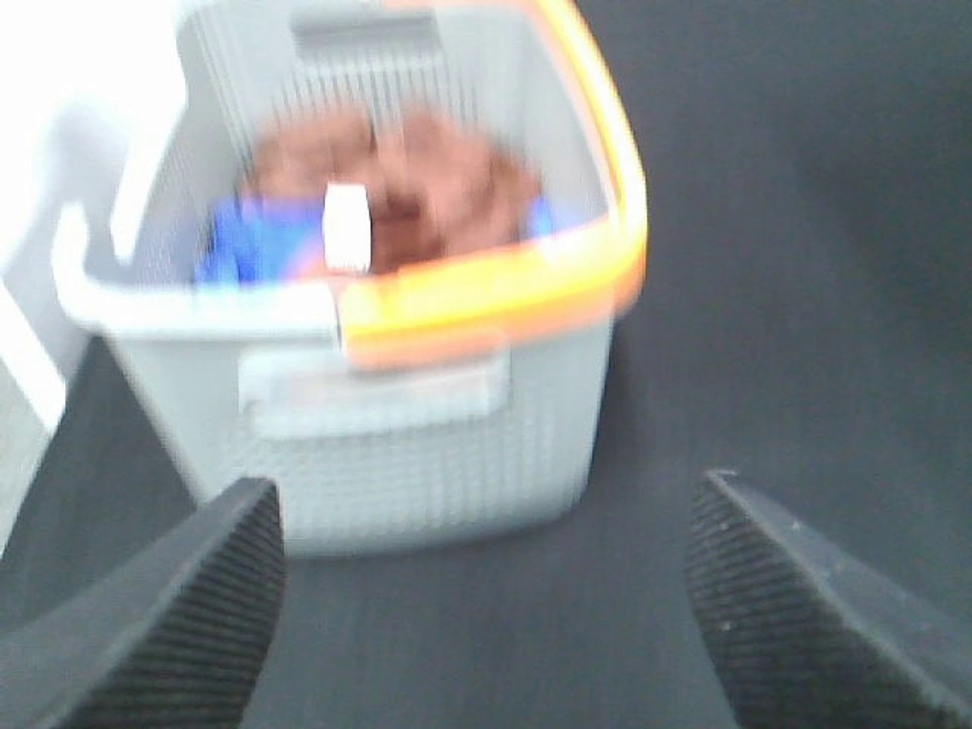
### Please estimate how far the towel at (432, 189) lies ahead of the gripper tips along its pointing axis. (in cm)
43.6 cm

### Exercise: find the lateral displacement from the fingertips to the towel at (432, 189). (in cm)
3.0 cm left

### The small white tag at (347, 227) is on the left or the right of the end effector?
Left

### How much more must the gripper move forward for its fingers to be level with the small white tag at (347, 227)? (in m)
0.361 m

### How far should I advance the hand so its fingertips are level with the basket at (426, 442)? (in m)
0.224 m

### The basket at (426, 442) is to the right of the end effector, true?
Nope

